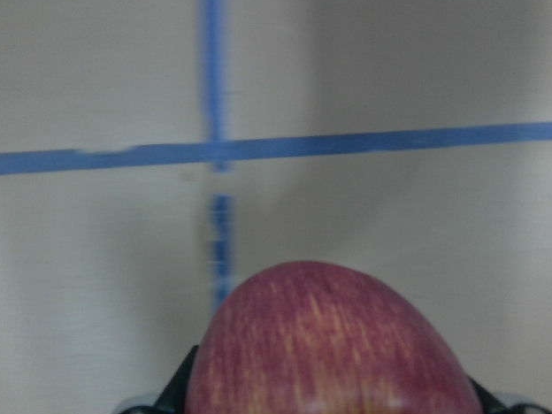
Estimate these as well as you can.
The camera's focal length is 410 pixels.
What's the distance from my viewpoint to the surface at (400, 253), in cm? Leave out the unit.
24.5

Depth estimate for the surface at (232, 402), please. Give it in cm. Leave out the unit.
10.7

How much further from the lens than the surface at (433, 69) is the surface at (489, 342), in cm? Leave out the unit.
4.7

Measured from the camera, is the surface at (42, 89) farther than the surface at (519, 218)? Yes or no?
no

